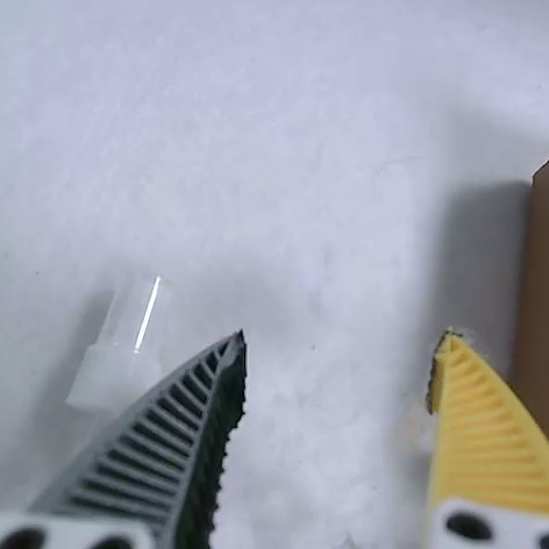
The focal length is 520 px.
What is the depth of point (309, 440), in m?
0.17
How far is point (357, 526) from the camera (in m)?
0.16
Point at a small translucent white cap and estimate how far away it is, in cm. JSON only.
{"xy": [120, 368], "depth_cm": 15.9}
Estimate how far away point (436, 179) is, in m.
0.22
